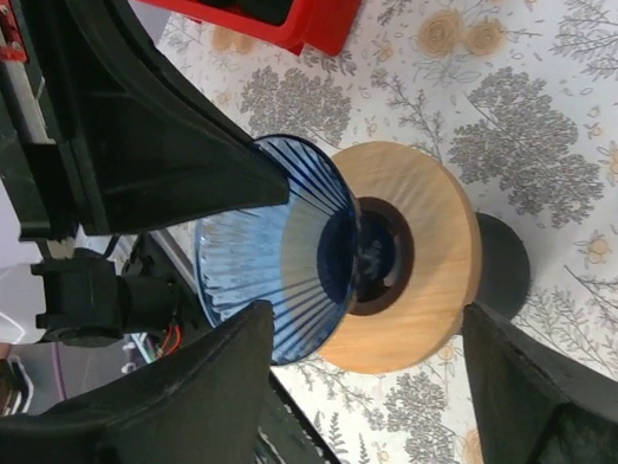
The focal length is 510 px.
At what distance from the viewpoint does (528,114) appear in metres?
0.35

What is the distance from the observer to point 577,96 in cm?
33.2

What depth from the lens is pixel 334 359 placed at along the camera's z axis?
26.7 centimetres

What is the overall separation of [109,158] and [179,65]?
48.3 cm

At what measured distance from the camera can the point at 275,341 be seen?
0.697 feet

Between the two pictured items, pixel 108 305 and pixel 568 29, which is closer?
pixel 568 29

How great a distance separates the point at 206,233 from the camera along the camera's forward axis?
250 mm

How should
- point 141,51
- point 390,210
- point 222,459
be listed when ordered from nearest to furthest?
point 222,459
point 141,51
point 390,210

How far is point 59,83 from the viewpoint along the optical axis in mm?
175

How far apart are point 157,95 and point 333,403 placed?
0.33 m

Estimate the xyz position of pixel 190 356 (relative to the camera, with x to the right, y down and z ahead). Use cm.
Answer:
(-2.2, 2.4, 10.1)

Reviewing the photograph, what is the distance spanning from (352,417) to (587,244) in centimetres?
23.6

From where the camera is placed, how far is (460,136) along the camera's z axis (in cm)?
38.8

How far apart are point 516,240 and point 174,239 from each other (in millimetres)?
410

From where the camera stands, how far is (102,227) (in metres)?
0.21

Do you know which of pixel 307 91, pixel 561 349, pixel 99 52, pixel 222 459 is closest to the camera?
pixel 222 459

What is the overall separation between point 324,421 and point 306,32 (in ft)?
1.09

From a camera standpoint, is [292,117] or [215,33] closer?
[292,117]

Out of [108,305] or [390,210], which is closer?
[390,210]

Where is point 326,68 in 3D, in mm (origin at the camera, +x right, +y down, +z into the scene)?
(18, -154, 487)

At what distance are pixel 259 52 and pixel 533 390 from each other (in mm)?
528

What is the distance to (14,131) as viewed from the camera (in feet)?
0.57

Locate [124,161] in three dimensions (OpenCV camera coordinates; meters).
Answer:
(-0.071, -0.027, 0.211)
